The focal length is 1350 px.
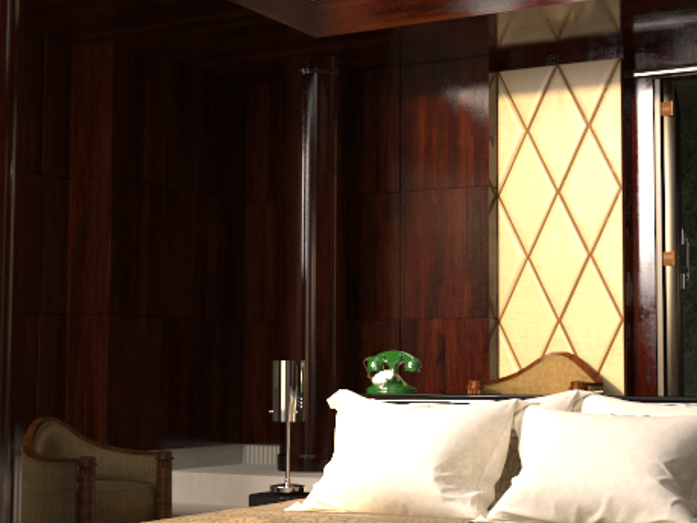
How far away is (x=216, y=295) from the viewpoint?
21.7 feet

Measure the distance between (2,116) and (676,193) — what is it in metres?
3.13

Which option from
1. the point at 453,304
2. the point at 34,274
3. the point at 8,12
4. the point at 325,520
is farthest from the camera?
the point at 453,304

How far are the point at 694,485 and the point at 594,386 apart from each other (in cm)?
268

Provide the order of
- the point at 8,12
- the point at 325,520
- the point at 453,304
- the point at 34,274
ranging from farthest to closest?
the point at 453,304 → the point at 34,274 → the point at 8,12 → the point at 325,520

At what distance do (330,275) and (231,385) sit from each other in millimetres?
873

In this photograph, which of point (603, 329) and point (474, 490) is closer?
point (474, 490)

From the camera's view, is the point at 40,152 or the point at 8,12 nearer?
the point at 8,12

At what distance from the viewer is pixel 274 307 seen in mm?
6728

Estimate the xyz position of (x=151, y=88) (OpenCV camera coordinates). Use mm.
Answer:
(-909, -794, 6224)

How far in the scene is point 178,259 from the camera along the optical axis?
6.36 m

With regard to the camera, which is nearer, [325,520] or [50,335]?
[325,520]

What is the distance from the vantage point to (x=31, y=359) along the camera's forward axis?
581 cm

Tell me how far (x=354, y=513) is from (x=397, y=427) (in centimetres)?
28

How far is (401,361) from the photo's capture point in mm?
4095

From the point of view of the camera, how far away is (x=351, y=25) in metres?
5.88

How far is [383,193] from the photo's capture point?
649cm

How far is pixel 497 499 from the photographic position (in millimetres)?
3168

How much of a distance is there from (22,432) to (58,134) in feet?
4.34

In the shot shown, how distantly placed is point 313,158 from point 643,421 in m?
3.52

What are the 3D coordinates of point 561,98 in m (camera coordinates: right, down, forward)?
(0.97, -0.75, 6.16)

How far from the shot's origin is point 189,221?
6440 mm

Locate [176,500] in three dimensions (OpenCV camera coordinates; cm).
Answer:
(-78, 109, 614)
